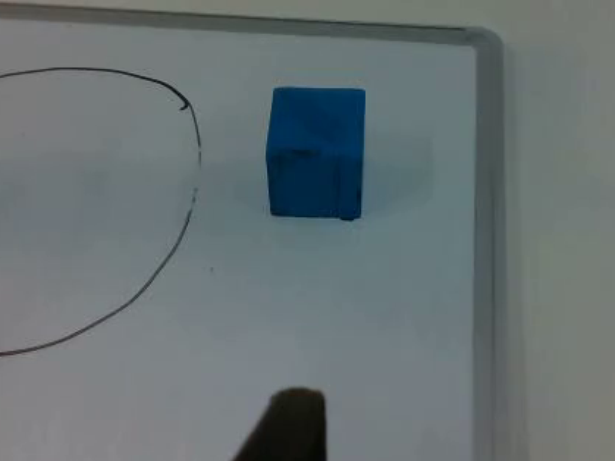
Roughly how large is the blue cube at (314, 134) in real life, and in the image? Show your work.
Physical size: about 6.9 cm
Edge pixels: (313, 217), (316, 88)
Size in the image = sqrt((316 - 313)^2 + (217 - 88)^2) = 129 px
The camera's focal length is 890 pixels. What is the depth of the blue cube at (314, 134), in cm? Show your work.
Depth = focal length * physical size / size in the image = 890 * 6.9 / 129 = 47.6 cm
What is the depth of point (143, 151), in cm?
51.9
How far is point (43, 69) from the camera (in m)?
0.567
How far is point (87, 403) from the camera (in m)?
0.414
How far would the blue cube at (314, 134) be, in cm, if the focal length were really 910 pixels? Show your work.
Depth = focal length * physical size / size in the image = 910 * 6.9 / 129 = 48.7 cm
